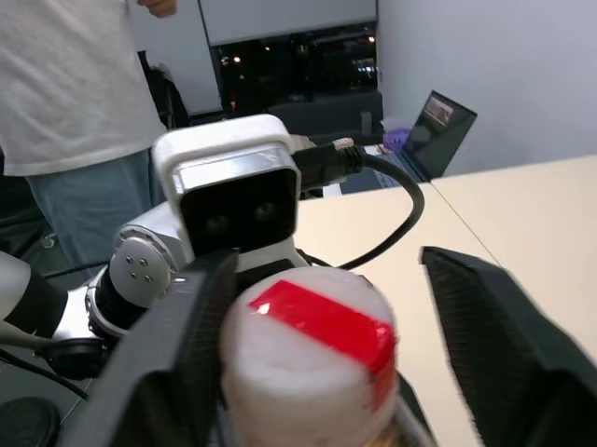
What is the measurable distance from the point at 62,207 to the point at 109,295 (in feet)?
2.450

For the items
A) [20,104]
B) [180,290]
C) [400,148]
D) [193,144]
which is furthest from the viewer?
[400,148]

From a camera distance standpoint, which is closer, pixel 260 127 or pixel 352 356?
pixel 352 356

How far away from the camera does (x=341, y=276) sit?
0.314 feet

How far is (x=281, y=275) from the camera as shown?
95mm

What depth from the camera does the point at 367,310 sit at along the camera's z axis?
8.6cm

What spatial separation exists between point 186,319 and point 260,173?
6.1 cm

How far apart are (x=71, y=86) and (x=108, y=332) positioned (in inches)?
29.93

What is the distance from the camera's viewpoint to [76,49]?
80.0 centimetres

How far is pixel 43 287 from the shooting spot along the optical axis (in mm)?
275

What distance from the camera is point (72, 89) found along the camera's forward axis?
0.812m

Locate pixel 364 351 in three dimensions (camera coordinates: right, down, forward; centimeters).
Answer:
(1.5, 2.7, 7.8)

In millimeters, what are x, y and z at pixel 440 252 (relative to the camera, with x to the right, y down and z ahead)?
(36, 7, 90)

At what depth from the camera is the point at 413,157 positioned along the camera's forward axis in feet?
3.425

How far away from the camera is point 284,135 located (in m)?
0.128

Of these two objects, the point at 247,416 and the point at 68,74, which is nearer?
the point at 247,416

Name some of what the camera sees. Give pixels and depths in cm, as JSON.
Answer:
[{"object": "person", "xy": [76, 93], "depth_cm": 81.6}]

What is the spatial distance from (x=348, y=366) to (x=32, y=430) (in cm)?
110.5
